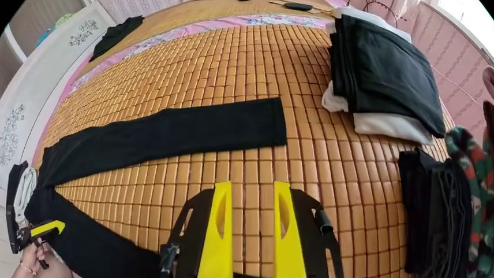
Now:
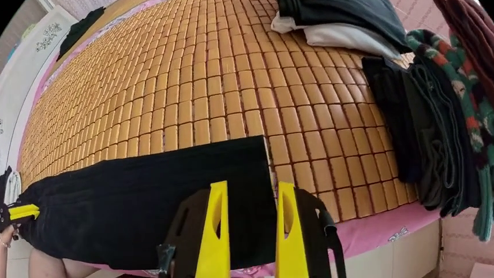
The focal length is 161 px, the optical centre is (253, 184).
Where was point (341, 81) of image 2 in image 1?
[377, 177]
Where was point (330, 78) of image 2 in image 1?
[369, 175]
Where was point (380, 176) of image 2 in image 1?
[390, 268]
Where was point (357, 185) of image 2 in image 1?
[371, 277]
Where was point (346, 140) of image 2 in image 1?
[371, 239]
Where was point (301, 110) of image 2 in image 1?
[341, 210]
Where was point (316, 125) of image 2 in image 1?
[350, 226]
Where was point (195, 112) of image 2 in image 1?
[247, 199]
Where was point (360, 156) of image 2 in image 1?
[379, 252]
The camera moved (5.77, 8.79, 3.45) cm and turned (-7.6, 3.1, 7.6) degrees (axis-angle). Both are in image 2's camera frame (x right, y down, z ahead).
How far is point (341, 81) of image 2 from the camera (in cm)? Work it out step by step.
Same point in image 1: (377, 177)
Lens distortion: too large to triangulate
Depth ~ 19.4 cm
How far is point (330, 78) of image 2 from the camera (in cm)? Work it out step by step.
Same point in image 1: (369, 175)
Lens distortion: too large to triangulate
Depth ~ 19.5 cm
